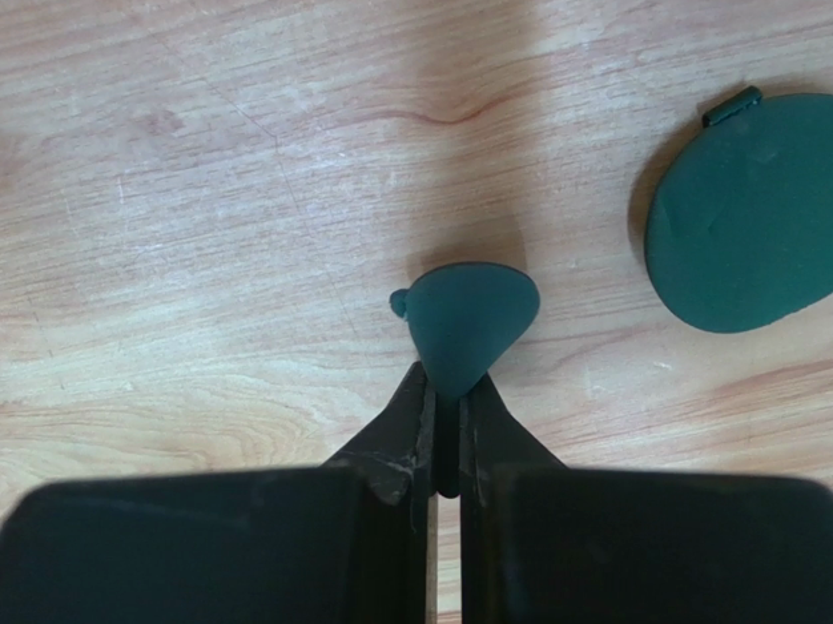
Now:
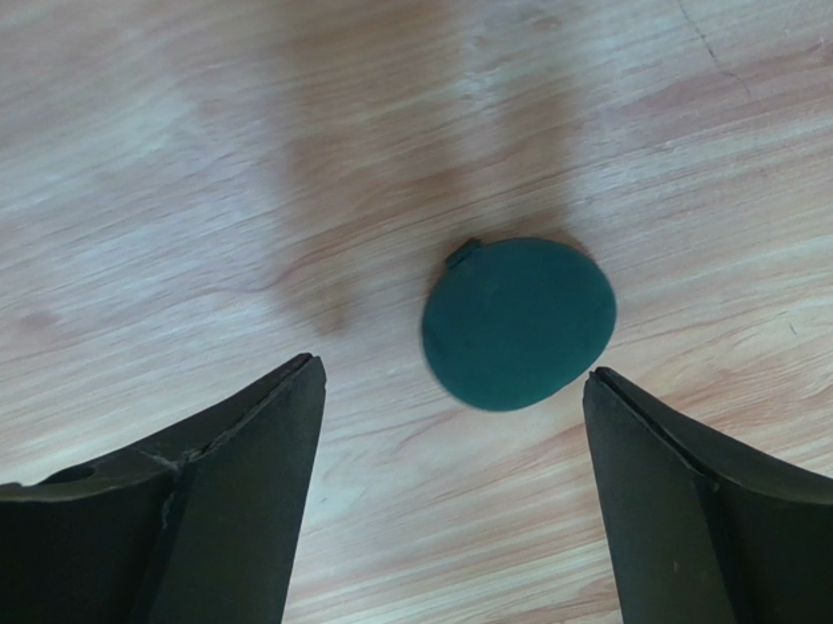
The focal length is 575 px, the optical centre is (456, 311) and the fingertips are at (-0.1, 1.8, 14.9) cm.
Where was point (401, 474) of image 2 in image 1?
[545, 401]
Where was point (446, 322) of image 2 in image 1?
[691, 197]
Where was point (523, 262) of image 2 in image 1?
[816, 127]
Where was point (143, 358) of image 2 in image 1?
[276, 198]
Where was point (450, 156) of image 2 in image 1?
out of view
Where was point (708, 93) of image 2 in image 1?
out of view
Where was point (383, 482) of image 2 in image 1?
[522, 408]
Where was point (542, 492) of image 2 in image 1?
[700, 449]
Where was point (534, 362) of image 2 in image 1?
[786, 266]
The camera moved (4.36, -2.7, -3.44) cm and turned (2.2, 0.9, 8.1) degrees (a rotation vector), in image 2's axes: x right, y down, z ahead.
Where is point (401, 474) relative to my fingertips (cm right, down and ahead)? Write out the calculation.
Same point in image 1: (545, 401)
Lens distortion: small
Without the rotation = (545, 401) rotated by (-2.2, -0.9, -8.1) degrees = (550, 411)
Shift in x = 550 - 401 = 149 px
Pixels from centre = 550 - 456 = 94 px
Depth = (focal length · move right - pixels from centre · move ahead) / shift = (575 · 4.36 - 94 · (-3.44)) / 149 = (2507 - (-323.36)) / 149 = 2830.36 / 149 = 19.0 cm
Right of the camera = (x - centre x) · depth / focal length = (401 - 456) · 19.0 / 575 = -1.8 cm
Down from the camera = (y - centre y) · depth / focal length = (474 - 311) · 19.0 / 575 = 5.4 cm
Offset = (right, down, depth) - fingertips = (-1.8, 5.4, 19.0) - (-0.1, 1.8, 14.9) = (-1.7, 3.6, 4.1) cm
Would closing now pinch that exact spot? no
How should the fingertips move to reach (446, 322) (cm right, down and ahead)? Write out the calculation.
Same point in image 1: (691, 197)
Lens distortion: small
Without the rotation = (691, 197) rotated by (-2.2, -0.9, -8.1) degrees = (662, 190)
Shift in x = 662 - 446 = 216 px
Pixels from centre = 662 - 456 = 206 px
Depth = (focal length · move right - pixels from centre · move ahead) / shift = (575 · 4.36 - 206 · (-3.44)) / 216 = (2507 - (-708.64)) / 216 = 3215.64 / 216 = 14.9 cm
Right of the camera = (x - centre x) · depth / focal length = (446 - 456) · 14.9 / 575 = -0.3 cm
Down from the camera = (y - centre y) · depth / focal length = (322 - 311) · 14.9 / 575 = 0.3 cm
Offset = (right, down, depth) - fingertips = (-0.3, 0.3, 14.9) - (-0.1, 1.8, 14.9) = (-0.2, -1.5, 0.0) cm
Would closing now pinch that exact spot? maybe
